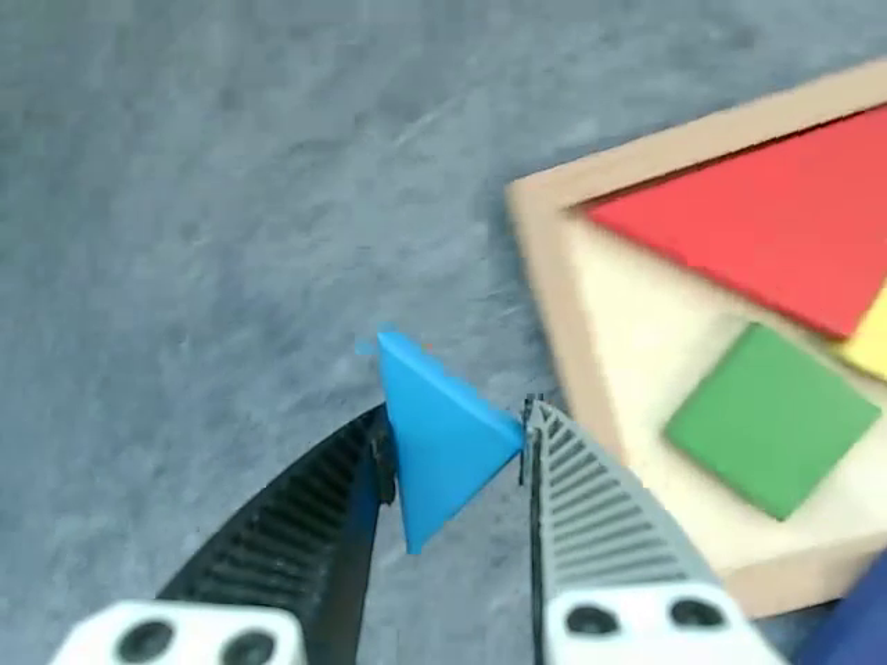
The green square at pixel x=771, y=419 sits 149 mm from the camera.
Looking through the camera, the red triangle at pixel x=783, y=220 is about 144 mm away.
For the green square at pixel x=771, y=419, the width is 35 mm.
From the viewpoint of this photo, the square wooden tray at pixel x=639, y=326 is 157 mm away.
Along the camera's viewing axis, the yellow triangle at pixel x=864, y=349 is 145 mm out.
